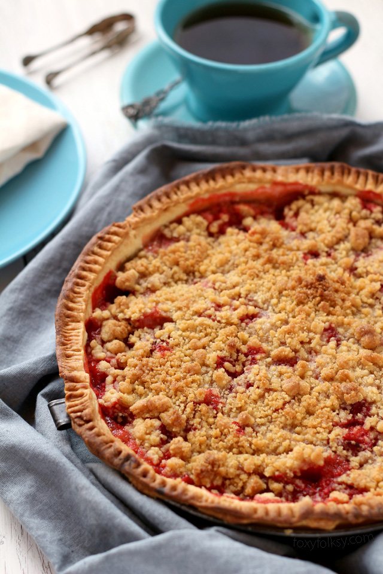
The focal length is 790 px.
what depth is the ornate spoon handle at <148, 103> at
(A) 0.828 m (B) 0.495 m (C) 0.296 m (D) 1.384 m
B
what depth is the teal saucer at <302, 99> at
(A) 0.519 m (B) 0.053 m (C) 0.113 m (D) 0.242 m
A
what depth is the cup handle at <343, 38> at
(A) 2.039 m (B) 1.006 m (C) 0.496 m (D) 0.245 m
C
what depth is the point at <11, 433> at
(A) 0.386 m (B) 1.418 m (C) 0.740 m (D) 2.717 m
A
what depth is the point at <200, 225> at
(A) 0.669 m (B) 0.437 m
B
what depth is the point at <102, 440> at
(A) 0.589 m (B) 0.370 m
B
